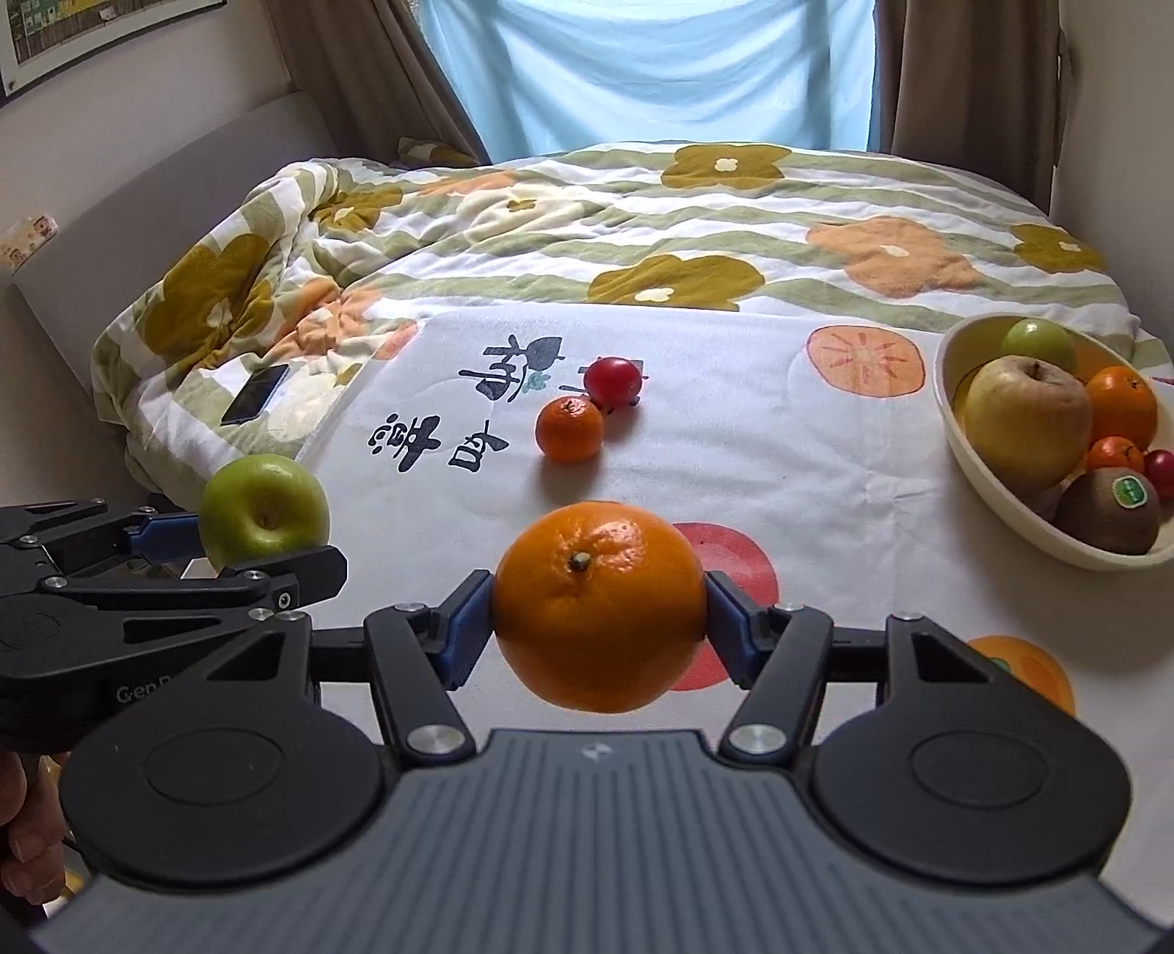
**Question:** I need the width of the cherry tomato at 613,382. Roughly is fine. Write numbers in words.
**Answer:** Three centimetres

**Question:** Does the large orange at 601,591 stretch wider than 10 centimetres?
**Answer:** No

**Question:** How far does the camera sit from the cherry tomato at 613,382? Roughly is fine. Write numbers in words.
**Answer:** Thirty-one centimetres

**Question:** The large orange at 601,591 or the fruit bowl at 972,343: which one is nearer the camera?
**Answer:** The large orange

